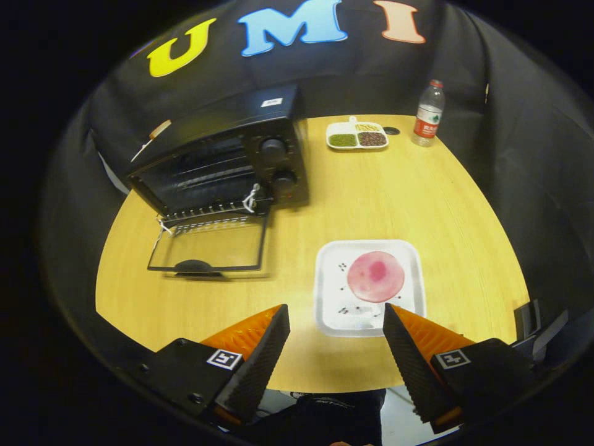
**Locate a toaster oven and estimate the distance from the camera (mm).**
<230, 161>, 428 mm

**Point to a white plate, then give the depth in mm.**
<331, 310>, 239 mm

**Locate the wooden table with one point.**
<465, 248>

